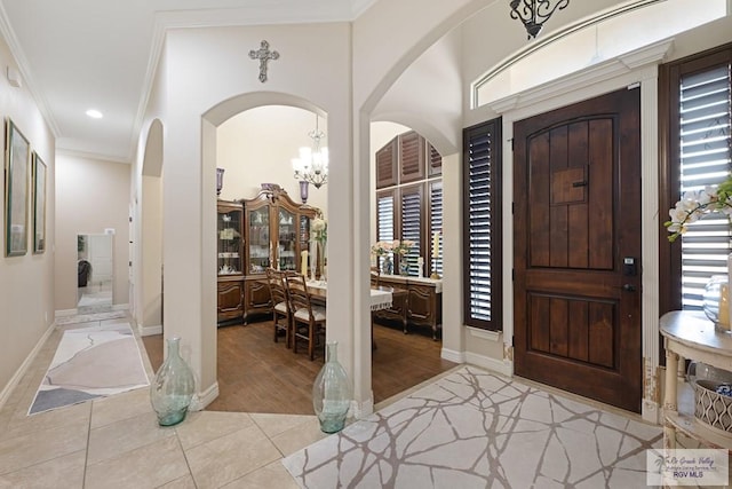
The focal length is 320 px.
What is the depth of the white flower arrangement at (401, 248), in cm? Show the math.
Edges: (391, 247), (414, 247)
Actual span ≈ 33.7 cm
Span in the image = 414 − 391 = 23 px
Distance = focal length × actual span ÷ span in the image = 320 × 33.7 ÷ 23 = 468.9 cm
